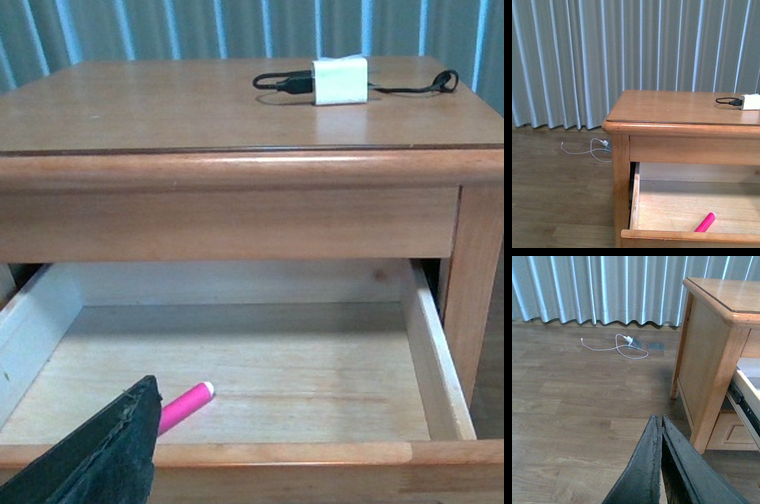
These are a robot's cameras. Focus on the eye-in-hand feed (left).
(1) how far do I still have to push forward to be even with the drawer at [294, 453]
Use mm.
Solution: 97 mm or so.
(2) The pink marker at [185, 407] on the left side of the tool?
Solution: Yep
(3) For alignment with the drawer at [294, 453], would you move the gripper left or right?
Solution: Left, as far as I can tell.
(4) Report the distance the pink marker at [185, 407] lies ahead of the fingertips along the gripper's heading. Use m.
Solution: The pink marker at [185, 407] is 0.238 m ahead.
